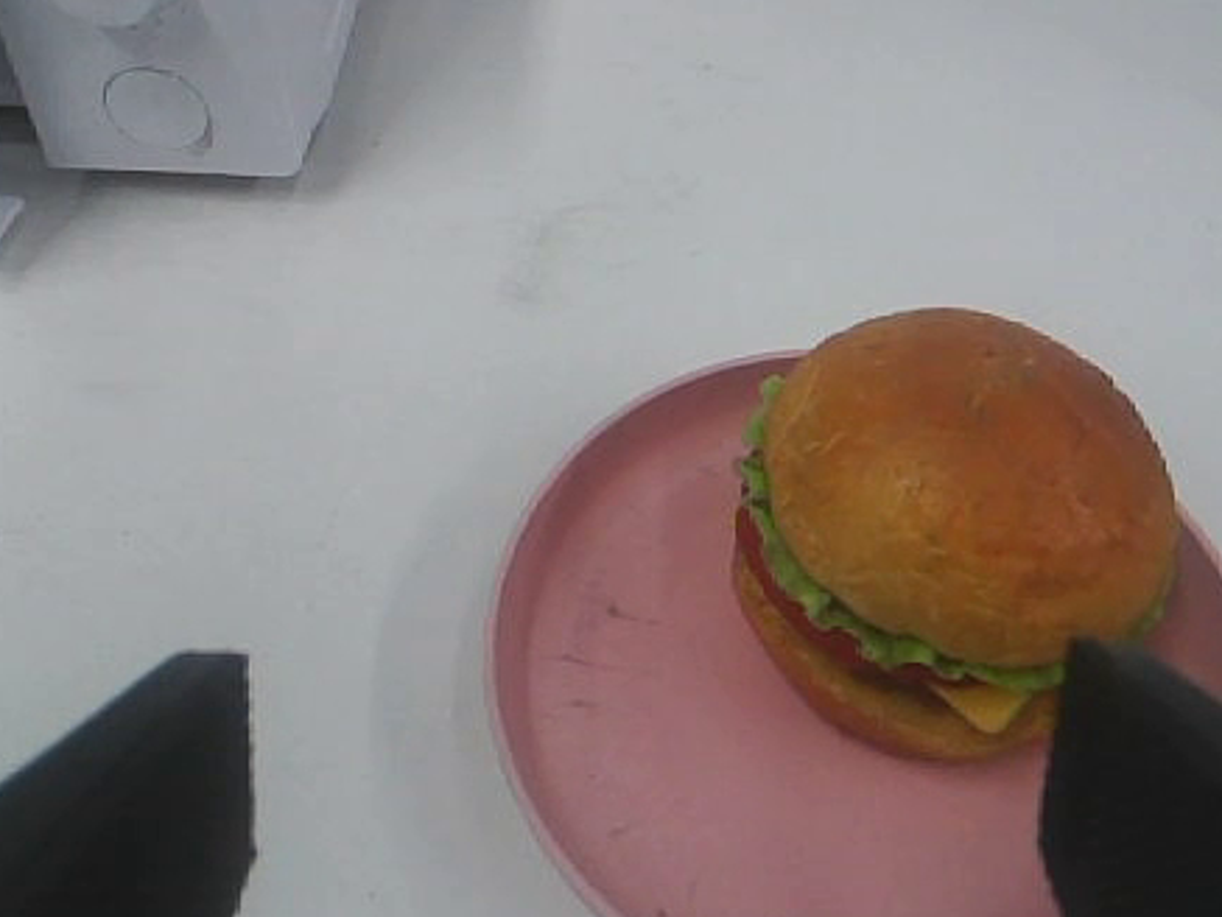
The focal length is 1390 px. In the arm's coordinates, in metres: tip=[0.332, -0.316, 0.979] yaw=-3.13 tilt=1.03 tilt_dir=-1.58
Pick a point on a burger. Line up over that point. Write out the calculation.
Burger: pixel (963, 526)
Spot straight below the gripper: below the image
Error right in the image ~ 0.080 m
Error up in the image ~ 0.119 m
Image right, in the arm's axes = (cos(yaw), sin(yaw)) = (cos(-3.13), sin(-3.13)) = (-1.000, -0.012)
Image up, in the arm's axes = (-sin(yaw), cos(yaw)) = (0.012, -1.000)
Move = error right * image right + error up * image up = 0.080 * (-1.000, -0.012) + 0.119 * (0.012, -1.000) = (-0.079, -0.120) m
Goal = tip + move = (0.332, -0.316) + (-0.079, -0.120) = (0.253, -0.436) m
Length of the move = sqrt((-0.079)**2 + (-0.120)**2) = 0.144 m
Lined up before moving (within 0.02 m)? 0.144 >= 0.02, so no
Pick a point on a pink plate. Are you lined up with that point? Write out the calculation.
Pink plate: pixel (652, 717)
Spot straight below the gripper: below the image
Error right in the image ~ 0.014 m
Error up in the image ~ 0.115 m
Image right, in the arm's axes = (cos(yaw), sin(yaw)) = (cos(-3.13), sin(-3.13)) = (-1.000, -0.012)
Image up, in the arm's axes = (-sin(yaw), cos(yaw)) = (0.012, -1.000)
Move = error right * image right + error up * image up = 0.014 * (-1.000, -0.012) + 0.115 * (0.012, -1.000) = (-0.013, -0.115) m
Goal = tip + move = (0.332, -0.316) + (-0.013, -0.115) = (0.319, -0.431) m
Length of the move = sqrt((-0.013)**2 + (-0.115)**2) = 0.116 m
Lined up (within 0.02 m)? 0.116 >= 0.02, so no
